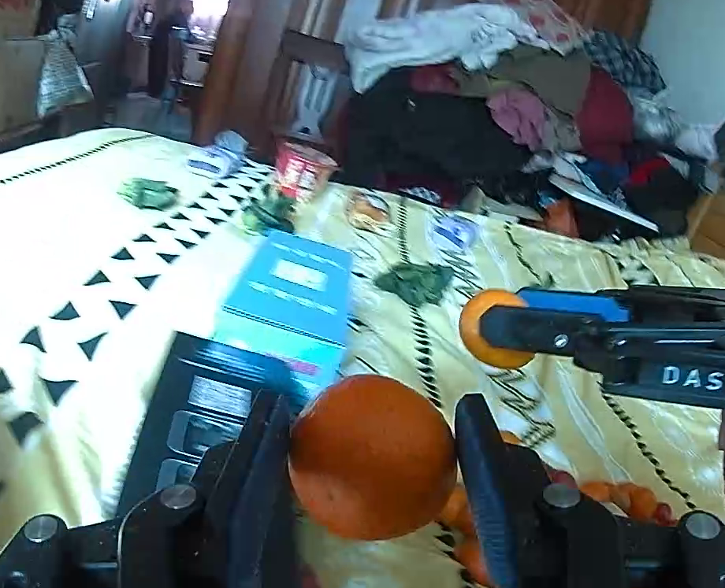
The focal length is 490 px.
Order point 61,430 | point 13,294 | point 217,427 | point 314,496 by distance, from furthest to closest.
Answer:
point 13,294, point 61,430, point 217,427, point 314,496

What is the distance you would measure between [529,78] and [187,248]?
1356 mm

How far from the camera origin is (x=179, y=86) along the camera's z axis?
3.954 m

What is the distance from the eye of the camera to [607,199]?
60.02 inches

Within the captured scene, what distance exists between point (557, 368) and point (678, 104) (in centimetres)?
160.0

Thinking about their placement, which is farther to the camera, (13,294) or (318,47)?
(318,47)

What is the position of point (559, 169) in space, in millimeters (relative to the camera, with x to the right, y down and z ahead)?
(691, -435, 1564)

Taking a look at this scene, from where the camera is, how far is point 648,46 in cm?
179.9

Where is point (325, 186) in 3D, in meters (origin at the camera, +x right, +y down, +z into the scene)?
(-0.094, -0.267, 1.191)

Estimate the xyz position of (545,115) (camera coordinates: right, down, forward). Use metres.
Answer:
(0.619, -0.605, 1.483)

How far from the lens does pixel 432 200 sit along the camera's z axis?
163.5 cm

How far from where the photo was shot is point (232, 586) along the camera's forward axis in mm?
64

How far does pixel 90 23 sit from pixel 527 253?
2.110m

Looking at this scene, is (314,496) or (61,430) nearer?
(314,496)

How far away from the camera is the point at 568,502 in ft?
0.240

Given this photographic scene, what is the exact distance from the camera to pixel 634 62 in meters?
1.669

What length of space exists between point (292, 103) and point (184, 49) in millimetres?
2639

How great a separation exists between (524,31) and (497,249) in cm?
91.9

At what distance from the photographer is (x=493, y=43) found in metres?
1.501

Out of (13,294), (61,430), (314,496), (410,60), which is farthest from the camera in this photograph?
(410,60)

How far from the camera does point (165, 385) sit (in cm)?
22.6

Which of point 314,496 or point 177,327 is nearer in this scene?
point 314,496

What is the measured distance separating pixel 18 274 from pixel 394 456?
0.540 m
